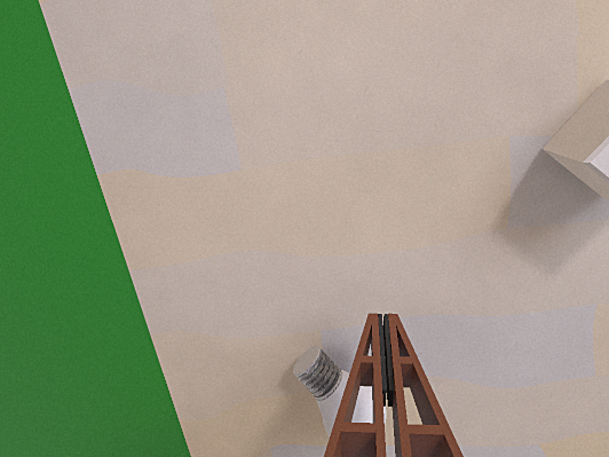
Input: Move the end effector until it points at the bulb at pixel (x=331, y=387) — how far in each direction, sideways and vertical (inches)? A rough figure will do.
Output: 1 inch left, then 2 inches down
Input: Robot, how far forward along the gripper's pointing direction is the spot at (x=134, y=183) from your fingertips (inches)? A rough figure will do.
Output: 2 inches
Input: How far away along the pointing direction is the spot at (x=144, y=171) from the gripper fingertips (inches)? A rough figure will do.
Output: 2 inches
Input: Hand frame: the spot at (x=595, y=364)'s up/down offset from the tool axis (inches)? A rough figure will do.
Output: 2 inches down
